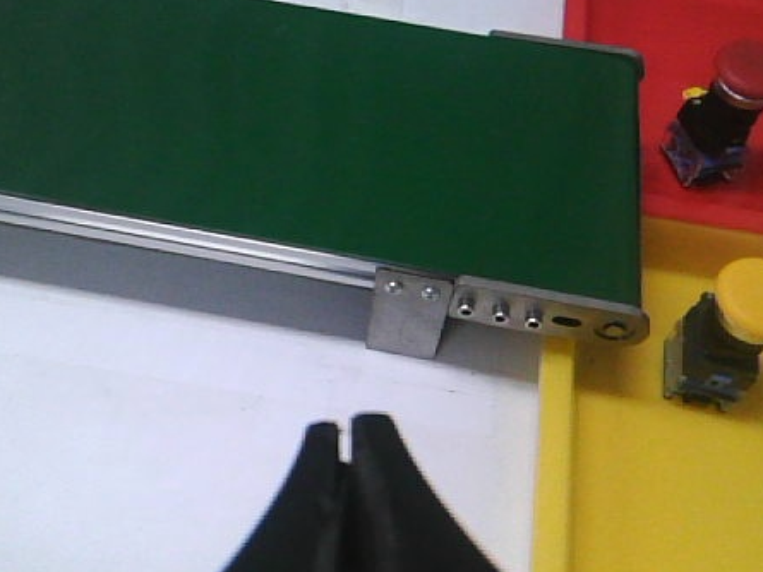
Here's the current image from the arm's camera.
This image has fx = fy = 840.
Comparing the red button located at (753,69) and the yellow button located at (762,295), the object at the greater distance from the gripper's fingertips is the red button.
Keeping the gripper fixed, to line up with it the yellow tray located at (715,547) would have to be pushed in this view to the left.
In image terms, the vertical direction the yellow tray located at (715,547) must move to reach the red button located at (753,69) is up.
